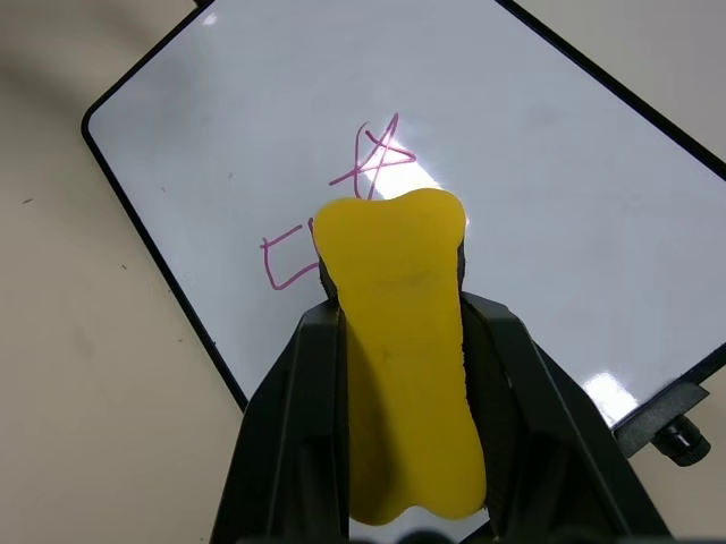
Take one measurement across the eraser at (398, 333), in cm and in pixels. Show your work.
Actual span ~ 6.0 cm
Opposite edges: (387, 199), (413, 505)
Span in pixels = sqrt((413 - 387)**2 + (505 - 199)**2) = 307 px
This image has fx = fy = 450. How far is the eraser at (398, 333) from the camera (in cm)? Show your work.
Distance = focal length * actual span / span in pixels = 450 * 6.0 / 307 = 8.8 cm
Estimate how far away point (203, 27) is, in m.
0.224
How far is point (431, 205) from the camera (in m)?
0.095
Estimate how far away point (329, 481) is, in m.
0.064
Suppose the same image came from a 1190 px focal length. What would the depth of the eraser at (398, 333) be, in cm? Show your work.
Distance = focal length * actual span / span in pixels = 1190 * 6.0 / 307 = 23.3 cm
